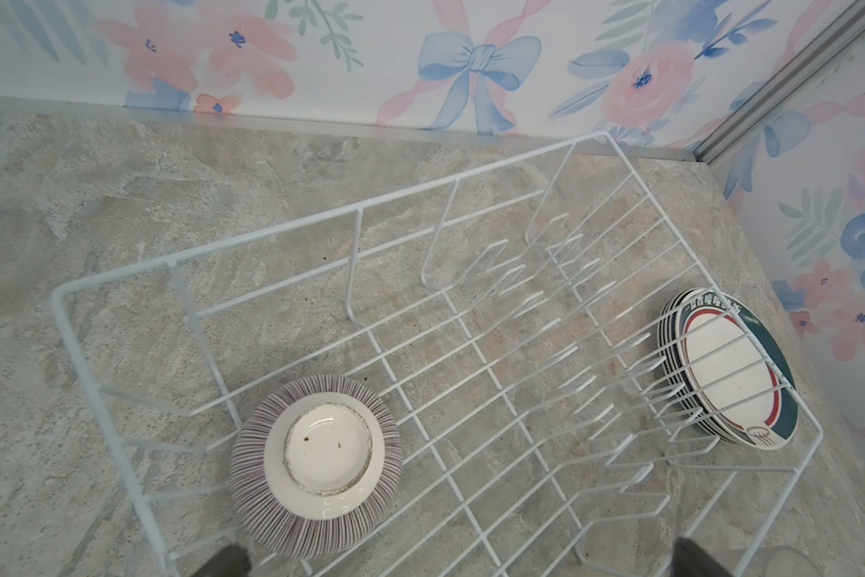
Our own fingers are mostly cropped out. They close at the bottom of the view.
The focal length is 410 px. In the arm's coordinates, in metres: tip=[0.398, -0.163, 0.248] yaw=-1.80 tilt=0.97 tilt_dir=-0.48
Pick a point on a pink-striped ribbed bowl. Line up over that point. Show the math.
Pink-striped ribbed bowl: at (316, 462)
Where the gripper would land: (332, 557)
Offset right in the picture ~ -0.024 m
Offset up in the picture ~ 0.046 m
Picture right, in the arm's axes = (cos(yaw), sin(yaw)) = (cos(-1.80), sin(-1.80)) = (-0.227, -0.974)
Picture up, in the arm's axes = (-sin(yaw), cos(yaw)) = (0.974, -0.227)
Move = offset right * picture right + offset up * picture up = -0.024 * (-0.227, -0.974) + 0.046 * (0.974, -0.227) = (0.050, 0.013) m
Goal = tip + move = (0.398, -0.163) + (0.050, 0.013) = (0.448, -0.150) m
Length of the move = sqrt(0.050**2 + 0.013**2) = 0.052 m
Lined up already (within 0.02 m)? 0.052 >= 0.02, so no
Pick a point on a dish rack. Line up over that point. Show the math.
Dish rack: at (476, 290)
Where the gripper would land: (332, 557)
Offset right in the picture ~ 0.115 m
Offset up in the picture ~ 0.226 m
Picture right, in the arm's axes = (cos(yaw), sin(yaw)) = (cos(-1.80), sin(-1.80)) = (-0.227, -0.974)
Picture up, in the arm's axes = (-sin(yaw), cos(yaw)) = (0.974, -0.227)
Move = offset right * picture right + offset up * picture up = 0.115 * (-0.227, -0.974) + 0.226 * (0.974, -0.227) = (0.194, -0.163) m
Goal = tip + move = (0.398, -0.163) + (0.194, -0.163) = (0.592, -0.326) m
Length of the move = sqrt(0.194**2 + (-0.163)**2) = 0.253 m
Lined up already (within 0.02 m)? 0.253 >= 0.02, so no
